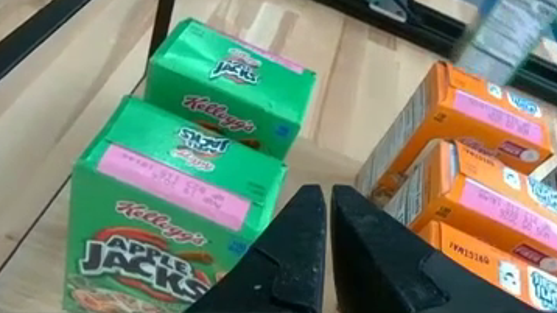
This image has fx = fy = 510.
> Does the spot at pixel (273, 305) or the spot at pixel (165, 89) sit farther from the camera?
spot at pixel (165, 89)
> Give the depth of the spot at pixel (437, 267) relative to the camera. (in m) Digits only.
0.070
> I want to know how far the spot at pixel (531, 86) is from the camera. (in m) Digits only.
0.645
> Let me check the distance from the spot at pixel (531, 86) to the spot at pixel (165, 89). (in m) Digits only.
0.566
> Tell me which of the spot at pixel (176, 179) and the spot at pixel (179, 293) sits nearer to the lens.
spot at pixel (176, 179)
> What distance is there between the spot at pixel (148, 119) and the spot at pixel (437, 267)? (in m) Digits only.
0.149
